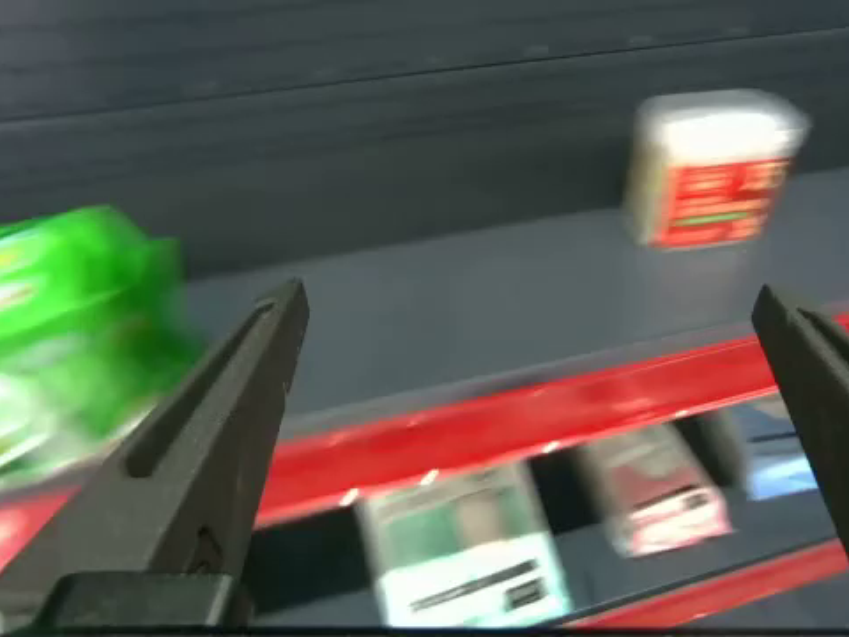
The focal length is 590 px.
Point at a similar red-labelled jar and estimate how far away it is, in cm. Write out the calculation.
Position in the image: (717, 142)
Edge pixels: (717, 92), (717, 243)
Span in pixels = 243 - 92 = 151 px
Physical span ≈ 9.5 cm
Distance from the camera = focal length · physical span / span in pixels = 590 · 9.5 / 151 = 37.1 cm
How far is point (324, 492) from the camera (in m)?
0.32
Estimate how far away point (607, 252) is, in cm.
39.8
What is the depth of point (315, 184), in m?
0.49
